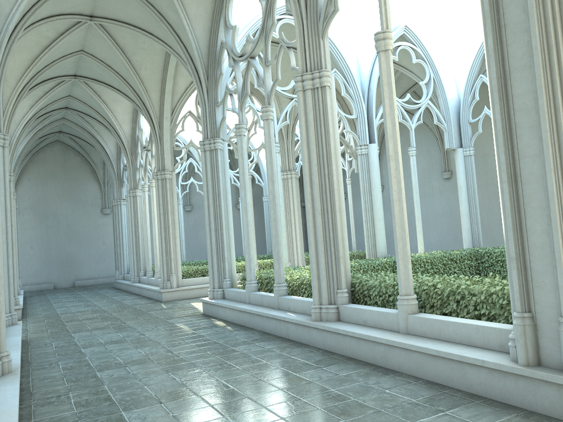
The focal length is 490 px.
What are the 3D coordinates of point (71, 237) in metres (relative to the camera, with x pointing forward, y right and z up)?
(25.88, -11.13, -1.39)

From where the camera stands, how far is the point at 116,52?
46.4 feet

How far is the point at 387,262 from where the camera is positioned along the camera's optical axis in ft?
40.5

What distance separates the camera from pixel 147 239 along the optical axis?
18.1 meters

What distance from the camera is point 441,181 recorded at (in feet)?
72.0

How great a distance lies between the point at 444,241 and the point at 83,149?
18.6 meters

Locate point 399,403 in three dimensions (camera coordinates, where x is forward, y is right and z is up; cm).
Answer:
(449, 109, -177)

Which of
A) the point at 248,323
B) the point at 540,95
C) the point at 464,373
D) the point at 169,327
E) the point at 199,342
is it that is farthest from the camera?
the point at 169,327

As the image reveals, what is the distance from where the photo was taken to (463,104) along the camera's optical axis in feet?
50.5

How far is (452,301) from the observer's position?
5.70m

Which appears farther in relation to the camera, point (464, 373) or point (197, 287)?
point (197, 287)

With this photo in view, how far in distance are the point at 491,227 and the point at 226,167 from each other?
1281 cm

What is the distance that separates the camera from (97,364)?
276 inches

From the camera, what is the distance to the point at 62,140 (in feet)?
84.0

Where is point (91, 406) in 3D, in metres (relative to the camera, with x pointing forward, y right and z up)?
(5.09, -1.98, -2.04)

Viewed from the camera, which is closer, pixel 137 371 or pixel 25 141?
pixel 137 371

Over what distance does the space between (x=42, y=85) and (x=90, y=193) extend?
39.0ft

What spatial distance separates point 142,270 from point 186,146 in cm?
596

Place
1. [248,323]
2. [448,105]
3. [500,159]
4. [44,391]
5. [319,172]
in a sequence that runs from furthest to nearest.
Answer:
[448,105] → [248,323] → [319,172] → [44,391] → [500,159]

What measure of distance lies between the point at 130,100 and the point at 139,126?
8.58ft

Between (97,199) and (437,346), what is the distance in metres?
24.6

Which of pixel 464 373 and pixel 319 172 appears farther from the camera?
pixel 319 172

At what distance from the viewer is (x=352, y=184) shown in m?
27.8
